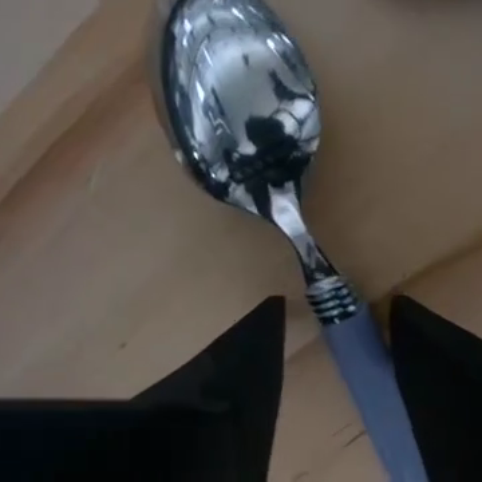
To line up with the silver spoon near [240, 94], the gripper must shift left.
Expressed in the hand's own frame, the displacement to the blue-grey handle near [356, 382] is 3 millimeters right, 9 millimeters down and 13 millimeters back.
